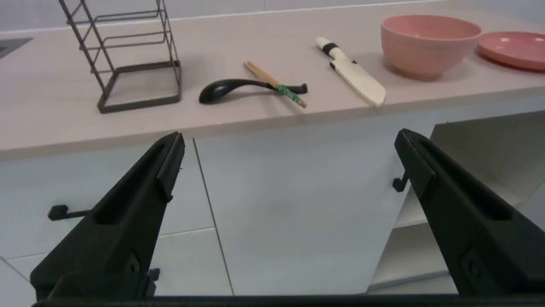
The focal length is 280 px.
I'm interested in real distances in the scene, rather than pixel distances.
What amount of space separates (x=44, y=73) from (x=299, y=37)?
53.4 centimetres

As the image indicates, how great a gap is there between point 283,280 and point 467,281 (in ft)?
2.193

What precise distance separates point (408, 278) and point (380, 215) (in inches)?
17.17

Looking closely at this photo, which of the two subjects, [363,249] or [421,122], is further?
[363,249]

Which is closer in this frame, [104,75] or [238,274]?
[104,75]

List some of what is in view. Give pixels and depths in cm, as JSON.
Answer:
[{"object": "spoon", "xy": [219, 89], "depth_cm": 40.6}]

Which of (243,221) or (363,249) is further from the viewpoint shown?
(363,249)

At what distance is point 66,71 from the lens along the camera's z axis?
53.6 centimetres

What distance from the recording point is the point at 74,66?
0.550 m

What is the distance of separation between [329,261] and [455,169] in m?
0.633

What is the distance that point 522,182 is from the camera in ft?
2.301

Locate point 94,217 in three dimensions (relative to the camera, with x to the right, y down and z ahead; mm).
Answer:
(-51, 17, 80)

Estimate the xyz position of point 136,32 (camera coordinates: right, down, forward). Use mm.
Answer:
(-365, -335, 744)

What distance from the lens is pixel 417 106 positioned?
1.319ft

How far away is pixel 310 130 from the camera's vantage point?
413 mm

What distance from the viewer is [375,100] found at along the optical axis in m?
0.392

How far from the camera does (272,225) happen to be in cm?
54.4

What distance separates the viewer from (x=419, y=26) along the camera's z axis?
0.505 m
